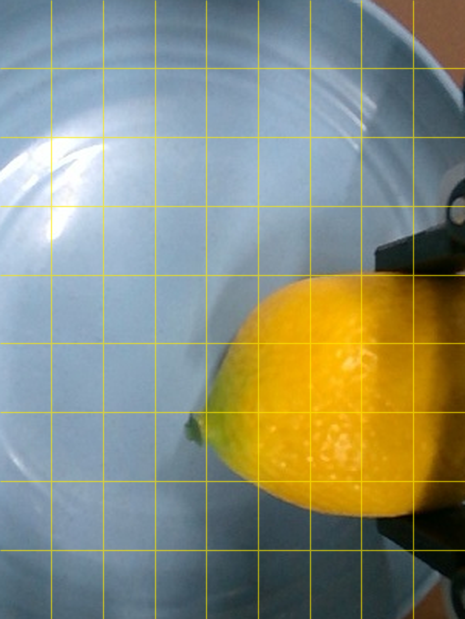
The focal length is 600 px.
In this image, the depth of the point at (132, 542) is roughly 16.1 cm.
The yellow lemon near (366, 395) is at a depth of 12.8 cm.
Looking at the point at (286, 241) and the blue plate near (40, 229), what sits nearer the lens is the blue plate near (40, 229).
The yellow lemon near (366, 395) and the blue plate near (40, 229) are 9.1 cm apart.
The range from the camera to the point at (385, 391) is 12.8 cm.
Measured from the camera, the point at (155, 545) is 16.3 cm away.
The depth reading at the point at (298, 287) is 15.0 cm.
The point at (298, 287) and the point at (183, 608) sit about 9.6 cm from each other.
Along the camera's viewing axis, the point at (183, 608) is 16.3 cm out.
